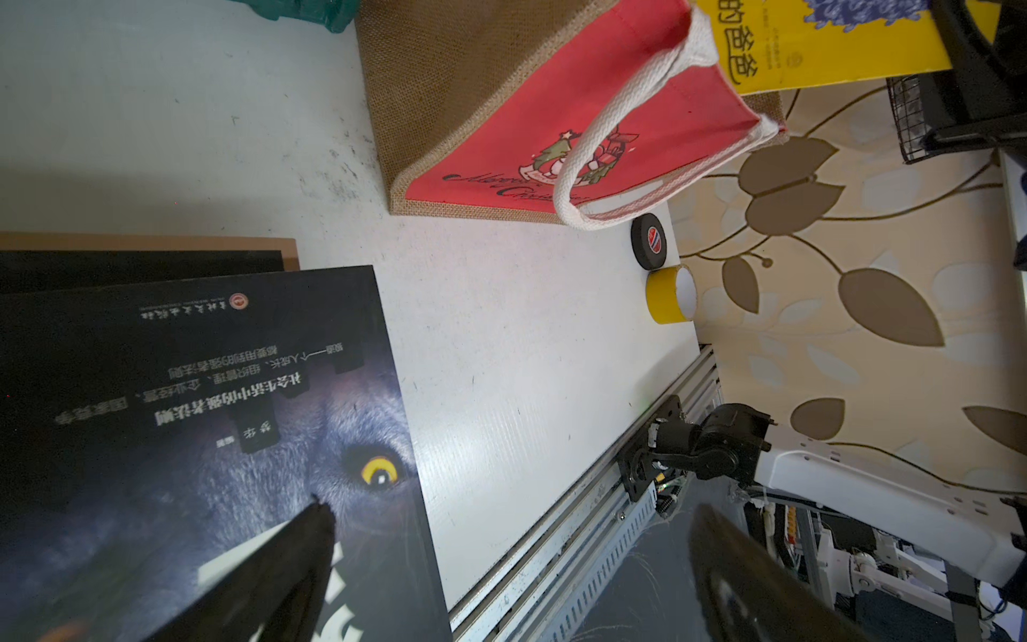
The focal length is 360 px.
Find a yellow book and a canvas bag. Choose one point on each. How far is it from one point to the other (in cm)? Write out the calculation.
Yellow book: pixel (786, 43), depth ≈ 24.6 cm
Canvas bag: pixel (551, 110), depth ≈ 23.1 cm
Offset across the image ≈ 17.2 cm
Depth offset = 24.6 - 23.1 = 1.5 cm
Straight-line distance = √(offset across the image² + depth offset²) = √(17.2² + 1.5²) = 17.3 cm
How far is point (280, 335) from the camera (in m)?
0.157
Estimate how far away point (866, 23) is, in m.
0.242
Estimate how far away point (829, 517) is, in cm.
38.9
